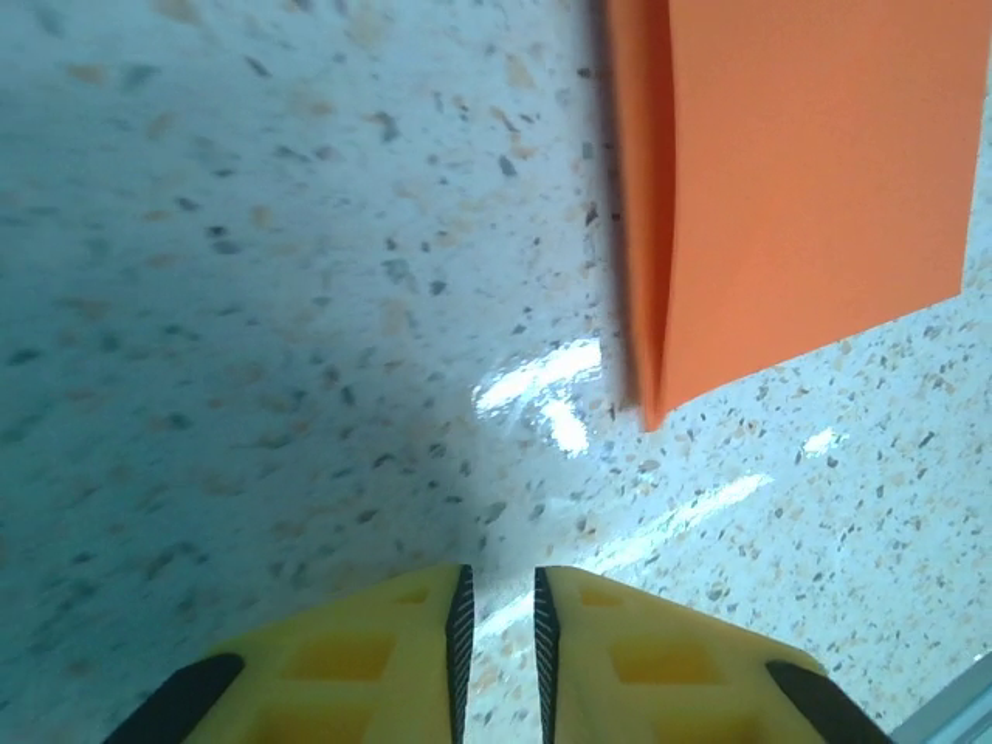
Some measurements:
wrist cam: the thin bright orange paper sheet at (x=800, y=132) above or below the jaws' center line, how far
Measure in inches.

The thin bright orange paper sheet is 2.5 inches up.

The thin bright orange paper sheet: how far in front of the fingers, along the direction the hand points? Measure in inches.

About 1.7 inches.

